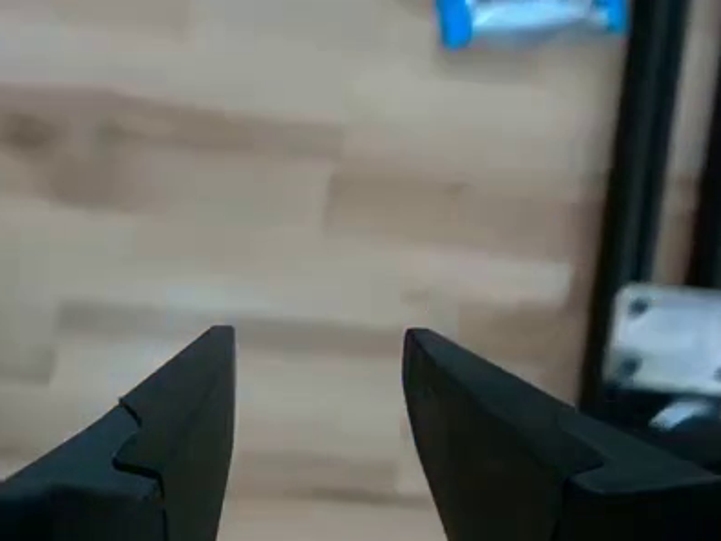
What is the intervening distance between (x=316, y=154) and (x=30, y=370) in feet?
0.593

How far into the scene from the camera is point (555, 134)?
33.0 cm

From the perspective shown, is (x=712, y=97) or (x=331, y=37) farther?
(x=712, y=97)

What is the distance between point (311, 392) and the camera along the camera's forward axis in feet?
1.026

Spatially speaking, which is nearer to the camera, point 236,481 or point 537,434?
point 537,434

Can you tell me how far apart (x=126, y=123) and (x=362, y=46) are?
0.125 meters

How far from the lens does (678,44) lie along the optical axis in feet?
1.066

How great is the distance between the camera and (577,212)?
33.7 centimetres

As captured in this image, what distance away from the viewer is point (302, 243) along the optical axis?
0.304 m

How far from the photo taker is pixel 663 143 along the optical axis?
0.328 m

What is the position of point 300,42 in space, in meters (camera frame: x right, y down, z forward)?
(-0.031, -0.114, 0.295)

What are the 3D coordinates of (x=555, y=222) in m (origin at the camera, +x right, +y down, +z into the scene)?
(0.103, -0.026, 0.335)

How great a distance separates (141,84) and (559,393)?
27.6 centimetres

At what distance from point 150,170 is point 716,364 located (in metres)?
0.310

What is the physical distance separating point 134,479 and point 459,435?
0.047m

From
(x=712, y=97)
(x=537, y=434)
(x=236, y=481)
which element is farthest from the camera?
(x=712, y=97)

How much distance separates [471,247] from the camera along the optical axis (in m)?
0.325

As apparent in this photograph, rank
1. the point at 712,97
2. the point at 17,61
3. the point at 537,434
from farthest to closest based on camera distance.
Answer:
1. the point at 712,97
2. the point at 17,61
3. the point at 537,434

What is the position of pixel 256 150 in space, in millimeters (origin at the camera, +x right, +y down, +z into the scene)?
(-53, -60, 295)

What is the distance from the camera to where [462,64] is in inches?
12.40

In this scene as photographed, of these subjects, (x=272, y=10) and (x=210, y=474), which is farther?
(x=272, y=10)

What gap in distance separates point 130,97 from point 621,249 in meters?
0.263

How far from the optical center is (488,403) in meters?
0.078
